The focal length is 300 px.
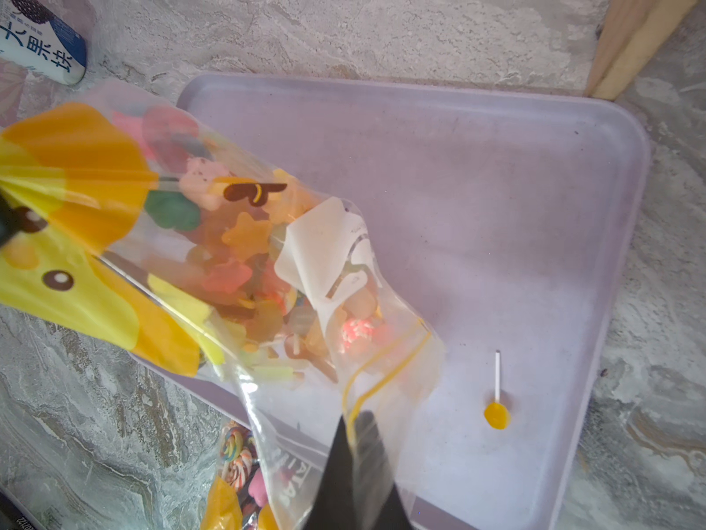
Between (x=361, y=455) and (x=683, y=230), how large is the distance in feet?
0.72

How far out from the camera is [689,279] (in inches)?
6.62

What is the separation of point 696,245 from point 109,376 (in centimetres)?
49.5

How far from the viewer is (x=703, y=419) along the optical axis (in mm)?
163

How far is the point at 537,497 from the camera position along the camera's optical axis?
18.2 cm

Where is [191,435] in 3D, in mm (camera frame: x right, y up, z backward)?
(-151, -148, -279)

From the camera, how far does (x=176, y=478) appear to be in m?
0.28

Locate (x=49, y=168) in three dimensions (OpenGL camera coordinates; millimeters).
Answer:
(-91, 27, -88)

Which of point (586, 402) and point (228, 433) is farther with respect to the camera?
point (228, 433)

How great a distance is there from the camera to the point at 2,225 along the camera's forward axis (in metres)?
0.08

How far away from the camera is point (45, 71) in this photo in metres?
0.35

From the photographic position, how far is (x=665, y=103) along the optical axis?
0.18 meters

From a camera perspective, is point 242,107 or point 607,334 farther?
point 242,107

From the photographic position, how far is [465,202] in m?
0.20

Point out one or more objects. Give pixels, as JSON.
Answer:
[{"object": "candies", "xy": [241, 257]}]

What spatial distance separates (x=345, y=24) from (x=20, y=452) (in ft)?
1.89

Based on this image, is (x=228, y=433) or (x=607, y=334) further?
(x=228, y=433)

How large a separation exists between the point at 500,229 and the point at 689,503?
0.553ft
